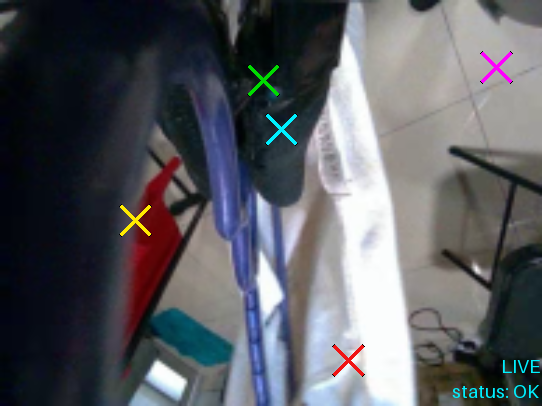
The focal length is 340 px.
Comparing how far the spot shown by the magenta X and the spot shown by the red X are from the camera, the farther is the spot shown by the magenta X.
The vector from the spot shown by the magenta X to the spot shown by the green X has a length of 94.2 cm.
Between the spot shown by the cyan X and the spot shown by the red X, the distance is 10.5 cm.
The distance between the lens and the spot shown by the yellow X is 6.5 cm.
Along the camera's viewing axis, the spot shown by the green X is 6.4 cm out.
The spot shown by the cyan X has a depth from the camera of 6.4 cm.
